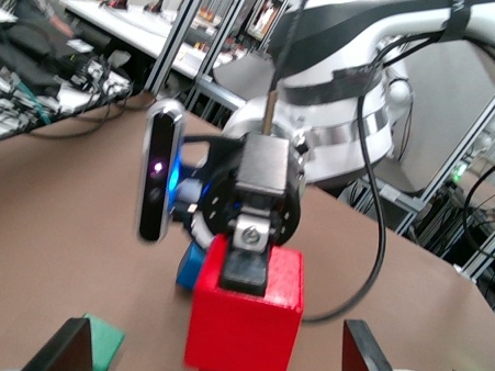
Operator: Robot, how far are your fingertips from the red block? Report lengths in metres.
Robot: 0.155 m.
